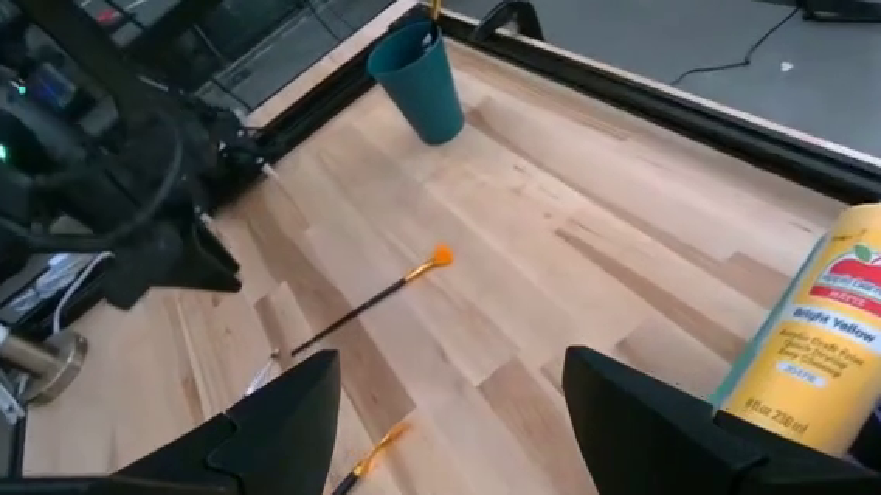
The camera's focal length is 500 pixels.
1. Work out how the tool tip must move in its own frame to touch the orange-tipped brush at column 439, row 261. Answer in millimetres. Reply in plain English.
Using the gripper's own axes, the move from the fingertips to the orange-tipped brush at column 439, row 261 is 13 millimetres to the right, 93 millimetres down and 346 millimetres forward.
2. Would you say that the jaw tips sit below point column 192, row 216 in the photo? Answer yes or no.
Yes.
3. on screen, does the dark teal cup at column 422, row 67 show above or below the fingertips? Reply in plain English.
The dark teal cup at column 422, row 67 appears above the fingertips in the picture.
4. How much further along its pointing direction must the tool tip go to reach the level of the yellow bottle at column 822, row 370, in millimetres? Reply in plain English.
The approach-axis offset between the TCP and the yellow bottle at column 822, row 370 is 96 millimetres.
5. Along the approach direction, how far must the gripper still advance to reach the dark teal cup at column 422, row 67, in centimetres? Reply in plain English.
The remaining forward travel before the fingers are even with the dark teal cup at column 422, row 67 is 42.8 centimetres.
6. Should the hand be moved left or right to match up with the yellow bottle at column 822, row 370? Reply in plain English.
Horizontally, the yellow bottle at column 822, row 370 is offset from the gripper to the right.
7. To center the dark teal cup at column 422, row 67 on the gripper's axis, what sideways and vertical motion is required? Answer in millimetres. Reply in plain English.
The in-plane displacement from the gripper axis to the dark teal cup at column 422, row 67 amounts to 2 millimetres to the left and 76 millimetres up.
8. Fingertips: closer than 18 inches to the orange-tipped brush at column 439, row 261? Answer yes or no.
yes
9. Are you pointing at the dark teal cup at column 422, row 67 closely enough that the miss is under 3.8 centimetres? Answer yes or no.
no
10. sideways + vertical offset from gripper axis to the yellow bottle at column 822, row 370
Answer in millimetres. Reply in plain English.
To line the gripper up with the yellow bottle at column 822, row 370 in its own frame, it should move 170 millimetres to the right and 59 millimetres down.
